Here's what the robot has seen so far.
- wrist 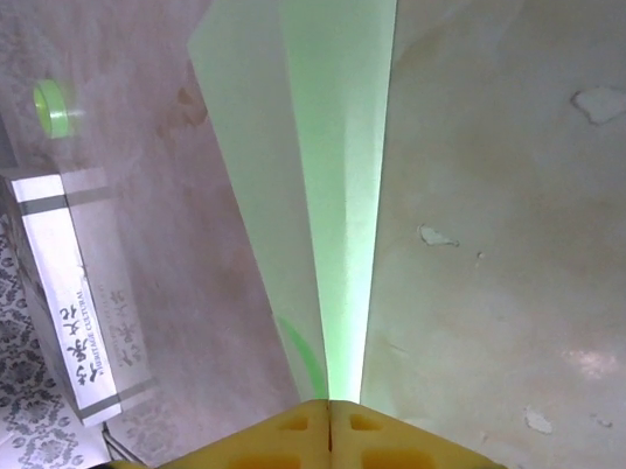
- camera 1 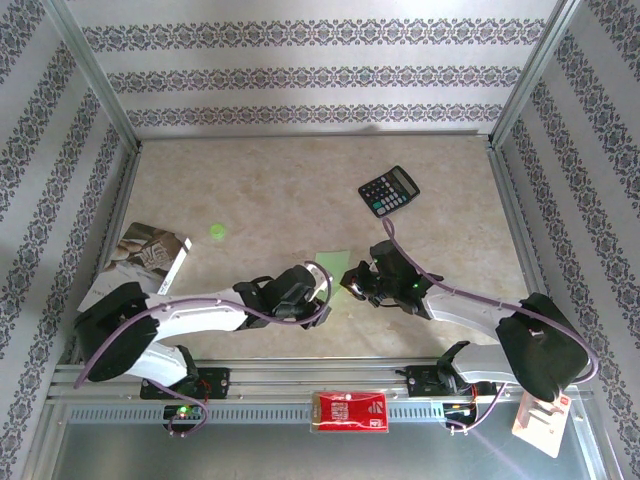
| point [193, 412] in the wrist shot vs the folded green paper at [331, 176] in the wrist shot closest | the folded green paper at [331, 176] in the wrist shot |
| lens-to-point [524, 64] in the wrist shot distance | 3.8 inches |
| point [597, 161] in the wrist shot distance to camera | 3.6 inches |
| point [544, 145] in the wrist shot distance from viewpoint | 3.8 inches |
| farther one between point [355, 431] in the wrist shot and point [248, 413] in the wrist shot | point [248, 413] in the wrist shot |
